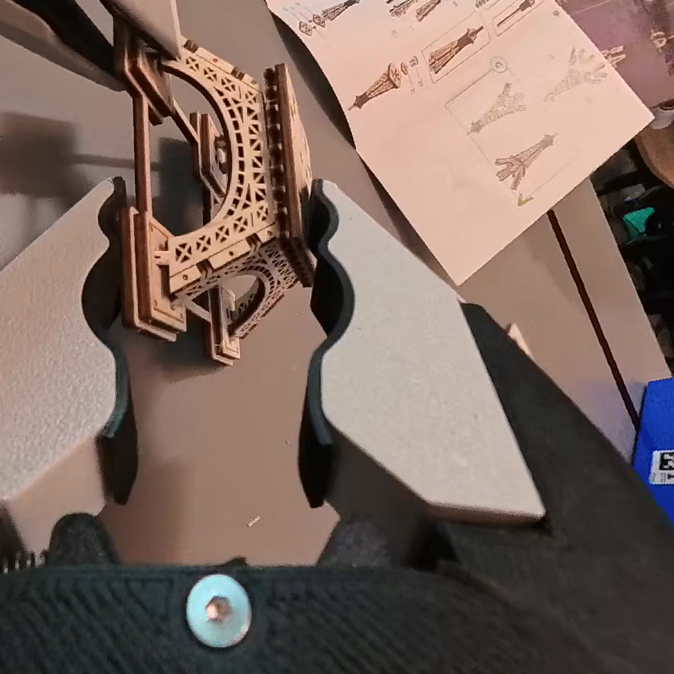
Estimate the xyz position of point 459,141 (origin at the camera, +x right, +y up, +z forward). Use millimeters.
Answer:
(63, 107, 297)

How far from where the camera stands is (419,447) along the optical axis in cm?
7.6

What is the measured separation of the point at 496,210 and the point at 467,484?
256mm

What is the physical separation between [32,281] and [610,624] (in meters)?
0.087

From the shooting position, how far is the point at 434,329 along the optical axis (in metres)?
0.092

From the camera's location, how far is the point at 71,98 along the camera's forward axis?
0.489ft

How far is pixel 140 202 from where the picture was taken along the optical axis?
0.374 feet

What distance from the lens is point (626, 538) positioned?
73 millimetres

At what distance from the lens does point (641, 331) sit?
62.2 centimetres

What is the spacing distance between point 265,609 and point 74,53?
0.373 feet

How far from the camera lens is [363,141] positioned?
0.898ft

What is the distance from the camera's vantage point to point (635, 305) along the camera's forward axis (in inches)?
24.79

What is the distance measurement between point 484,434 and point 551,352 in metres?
0.365

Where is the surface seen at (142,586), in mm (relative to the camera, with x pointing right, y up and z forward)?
(-19, -23, 54)

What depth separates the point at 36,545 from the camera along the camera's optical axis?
6.6 centimetres

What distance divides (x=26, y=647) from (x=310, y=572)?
1.02 inches

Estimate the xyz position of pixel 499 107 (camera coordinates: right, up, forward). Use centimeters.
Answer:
(8.6, 12.9, 30.6)
